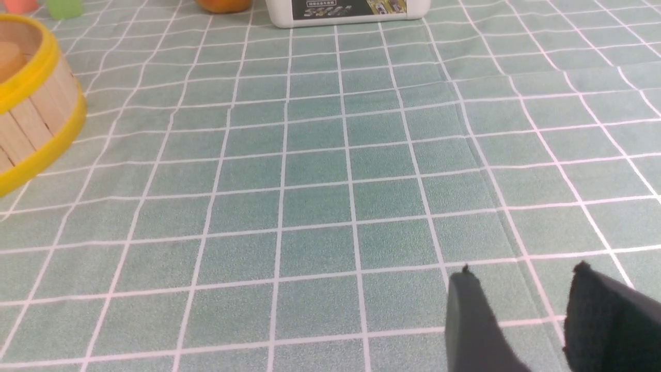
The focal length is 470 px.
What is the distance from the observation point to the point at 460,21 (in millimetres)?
491

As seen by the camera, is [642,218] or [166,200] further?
[166,200]

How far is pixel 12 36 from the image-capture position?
1.330ft

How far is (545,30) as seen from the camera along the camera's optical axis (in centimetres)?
45.6

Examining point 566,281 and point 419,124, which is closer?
point 566,281

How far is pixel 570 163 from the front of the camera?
31.1 cm

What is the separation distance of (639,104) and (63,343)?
0.413 meters

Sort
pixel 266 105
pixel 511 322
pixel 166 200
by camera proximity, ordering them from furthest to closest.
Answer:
pixel 266 105
pixel 166 200
pixel 511 322

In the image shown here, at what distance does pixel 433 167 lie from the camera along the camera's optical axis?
1.066 feet

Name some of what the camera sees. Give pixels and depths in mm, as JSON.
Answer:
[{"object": "basket", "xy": [35, 113], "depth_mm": 349}]

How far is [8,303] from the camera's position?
0.279m

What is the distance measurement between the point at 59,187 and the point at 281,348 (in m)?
0.235

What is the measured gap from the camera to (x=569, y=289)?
241 millimetres

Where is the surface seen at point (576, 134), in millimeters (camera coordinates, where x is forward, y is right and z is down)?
(333, 166, -43)

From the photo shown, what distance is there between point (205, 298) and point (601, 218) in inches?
9.15

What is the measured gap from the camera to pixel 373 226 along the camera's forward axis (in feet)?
0.956

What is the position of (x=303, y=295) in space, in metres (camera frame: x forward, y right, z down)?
(0.260, -0.020, 0.056)

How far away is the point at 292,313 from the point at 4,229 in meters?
0.226
